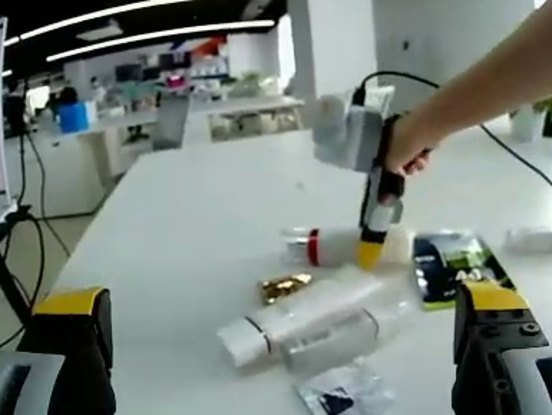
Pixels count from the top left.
[request] Do you think the spot at pixel (306, 72) or the spot at pixel (131, 174) is closer to the camera?
[reply] the spot at pixel (131, 174)
[request] From the viewpoint of this shot, is the spot at pixel (200, 73) under 2 meters away? Answer yes or no.
[reply] no
[request] what is distance between the spot at pixel (200, 73) and the spot at pixel (111, 12)
Use m. A rough figure will do.
[reply] around 1.9 meters
[request] Distance of the spot at pixel (158, 121) from the lens? Use m. A rough figure will do.
[reply] around 2.1 meters
[request] depth from camera for the spot at pixel (215, 58)
Use m. A rough figure will do.
[reply] around 4.6 meters
